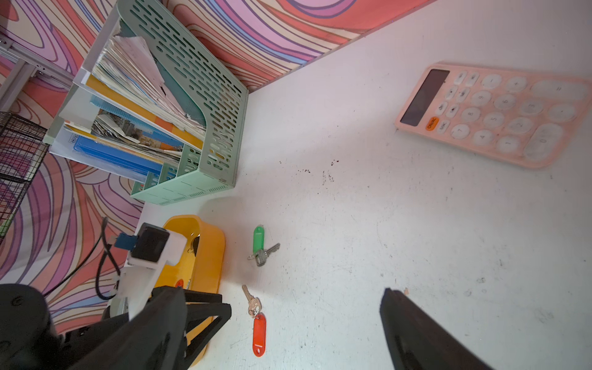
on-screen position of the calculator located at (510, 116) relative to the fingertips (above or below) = above
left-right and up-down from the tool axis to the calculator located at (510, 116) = right 0.223m and up 0.052m
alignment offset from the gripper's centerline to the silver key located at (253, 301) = left 0.053m and down 0.216m
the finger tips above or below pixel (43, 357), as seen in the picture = above
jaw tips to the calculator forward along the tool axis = 0.152m
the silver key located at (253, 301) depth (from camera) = 0.332m
